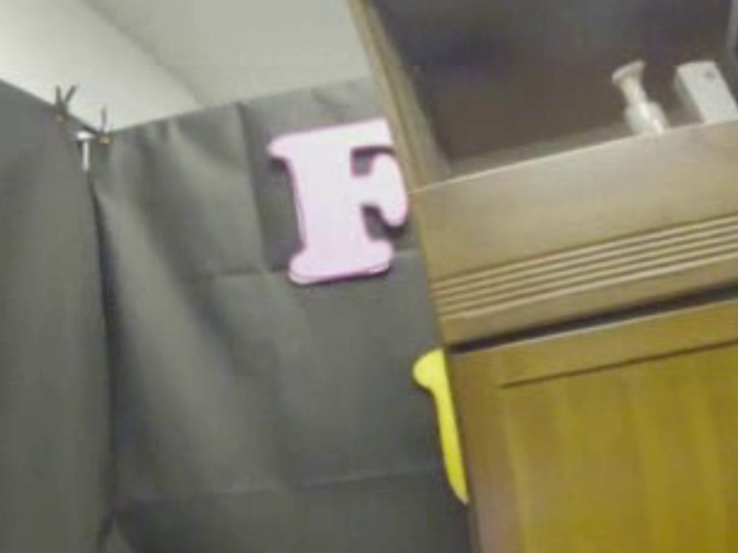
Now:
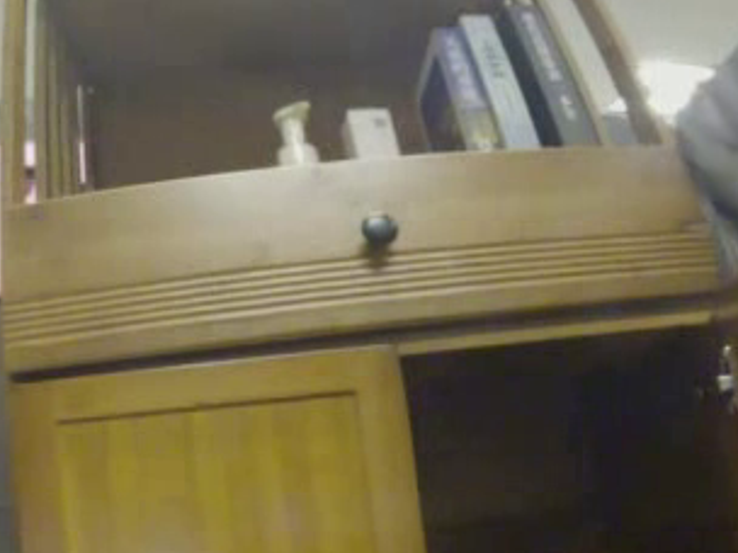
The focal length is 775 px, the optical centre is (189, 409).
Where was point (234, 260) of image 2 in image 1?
[641, 222]
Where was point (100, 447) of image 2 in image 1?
[541, 407]
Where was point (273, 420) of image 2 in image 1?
[698, 370]
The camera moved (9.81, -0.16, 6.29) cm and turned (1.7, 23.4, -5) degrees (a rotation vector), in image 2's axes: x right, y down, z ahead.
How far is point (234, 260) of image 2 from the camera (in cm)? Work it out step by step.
In image 1: (641, 222)
Lens distortion: too large to triangulate
Depth by eye ≈ 57.2 cm
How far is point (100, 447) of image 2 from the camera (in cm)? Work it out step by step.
In image 1: (541, 407)
Lens distortion: too large to triangulate
Depth by eye ≈ 55.1 cm
